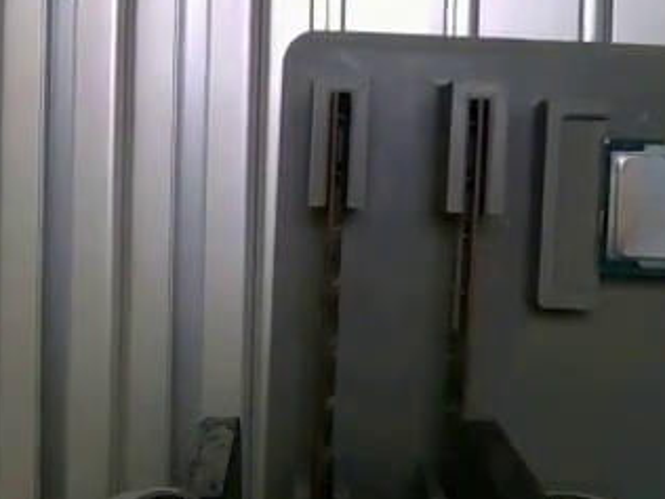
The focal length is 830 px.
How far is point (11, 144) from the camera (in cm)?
24.7
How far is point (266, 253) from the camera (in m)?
0.244
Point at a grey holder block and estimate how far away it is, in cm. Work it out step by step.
Position in the image: (573, 125)
Opposite edges: (572, 308), (574, 104)
Size in pixels = sqrt((574 - 572)**2 + (308 - 104)**2) = 204 px
Real size ~ 5.6 cm
Distance = focal length * real size / size in pixels = 830 * 5.6 / 204 = 22.8 cm
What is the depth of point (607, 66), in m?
0.234
